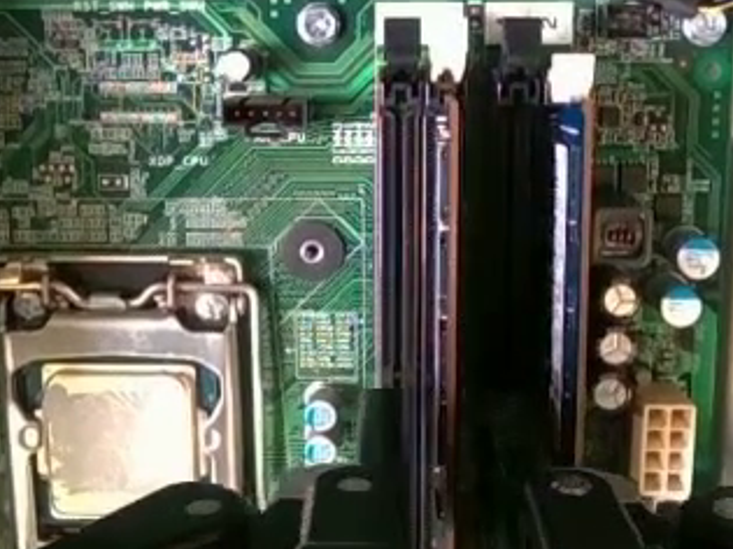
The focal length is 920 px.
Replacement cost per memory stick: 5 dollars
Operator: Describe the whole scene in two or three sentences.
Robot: A green circuit board fills the view, with a silver processor held in a metal frame at the lower left. Long dark memory slots run down the middle and right, some holding memory sticks, with round capacitors and a pale eight-hole power connector to their right. Black gripper parts reach in along the bottom edge.
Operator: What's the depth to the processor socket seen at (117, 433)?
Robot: Maybe 185 mm.
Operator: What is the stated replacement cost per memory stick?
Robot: 5 dollars
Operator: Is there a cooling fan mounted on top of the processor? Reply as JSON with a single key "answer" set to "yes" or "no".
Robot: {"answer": "no"}
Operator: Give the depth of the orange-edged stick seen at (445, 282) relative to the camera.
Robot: About 155 mm.
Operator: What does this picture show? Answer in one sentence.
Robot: It shows a close view of a green computer motherboard with a processor in a metal frame, upright memory sticks in slots, and dark gripper parts along the bottom edge.
